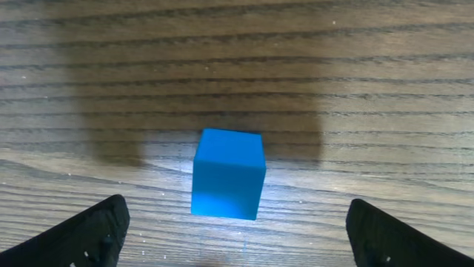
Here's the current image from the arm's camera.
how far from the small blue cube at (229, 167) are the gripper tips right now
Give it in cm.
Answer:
2.4 cm
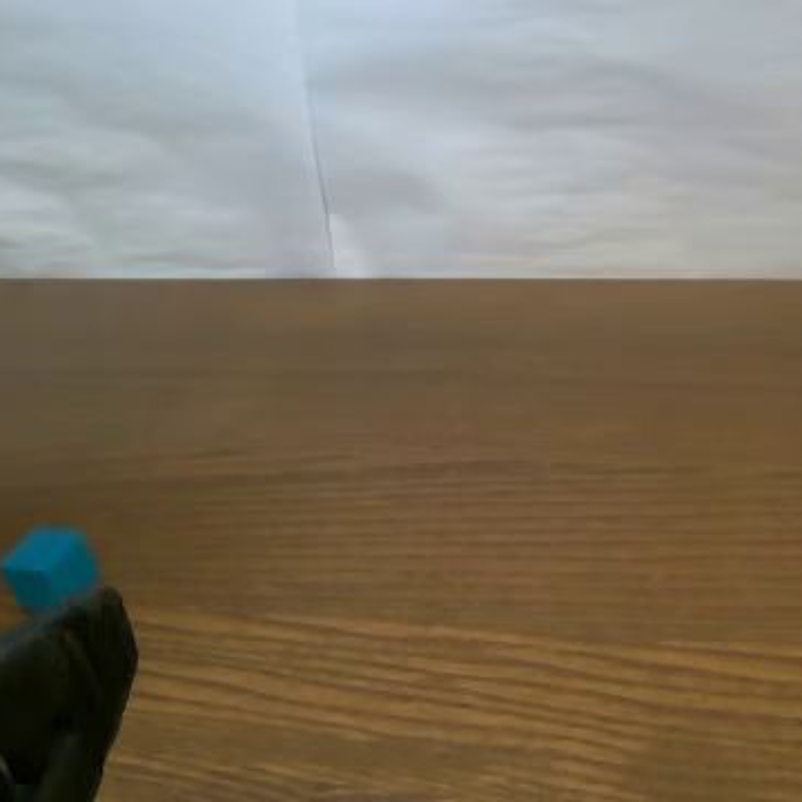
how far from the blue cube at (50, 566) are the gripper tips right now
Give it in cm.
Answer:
30.7 cm
